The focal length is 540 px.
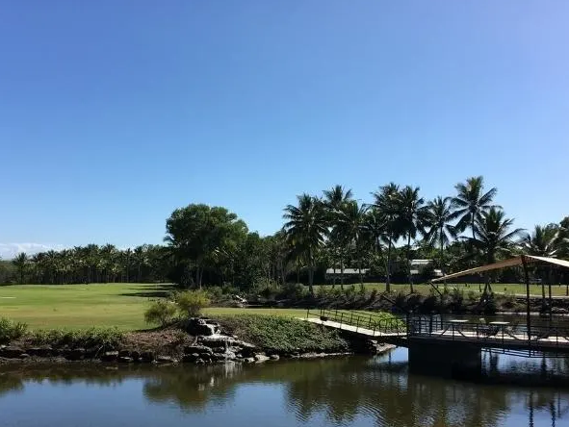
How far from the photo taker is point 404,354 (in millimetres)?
35880

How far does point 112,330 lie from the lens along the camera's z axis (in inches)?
1291

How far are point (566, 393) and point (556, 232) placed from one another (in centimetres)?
4479

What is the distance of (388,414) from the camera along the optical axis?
67.0ft

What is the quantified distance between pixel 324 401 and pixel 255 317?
48.9ft

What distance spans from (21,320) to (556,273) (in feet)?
230

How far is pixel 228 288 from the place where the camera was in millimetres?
75452

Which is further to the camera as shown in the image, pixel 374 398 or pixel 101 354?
pixel 101 354

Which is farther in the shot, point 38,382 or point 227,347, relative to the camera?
point 227,347

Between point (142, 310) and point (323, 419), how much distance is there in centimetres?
3130

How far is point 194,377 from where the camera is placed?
1083 inches

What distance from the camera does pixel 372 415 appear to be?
66.1 ft

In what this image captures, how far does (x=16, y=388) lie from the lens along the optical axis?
24234 mm

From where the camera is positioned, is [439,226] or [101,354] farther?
[439,226]

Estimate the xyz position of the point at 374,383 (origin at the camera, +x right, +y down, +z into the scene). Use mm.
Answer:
(4434, 8436, 26321)

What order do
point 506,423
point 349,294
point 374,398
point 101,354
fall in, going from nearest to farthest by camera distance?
1. point 506,423
2. point 374,398
3. point 101,354
4. point 349,294

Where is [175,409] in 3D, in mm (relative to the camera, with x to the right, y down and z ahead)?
(-4317, 7777, 20835)

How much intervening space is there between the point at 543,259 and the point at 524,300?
40185mm

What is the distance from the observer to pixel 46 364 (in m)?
29.7

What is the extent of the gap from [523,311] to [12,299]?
178 feet

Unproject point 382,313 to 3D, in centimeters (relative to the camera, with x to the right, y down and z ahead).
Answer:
(877, 903, 4784)

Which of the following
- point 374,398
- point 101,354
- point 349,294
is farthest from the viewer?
point 349,294

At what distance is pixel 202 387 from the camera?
2517 centimetres
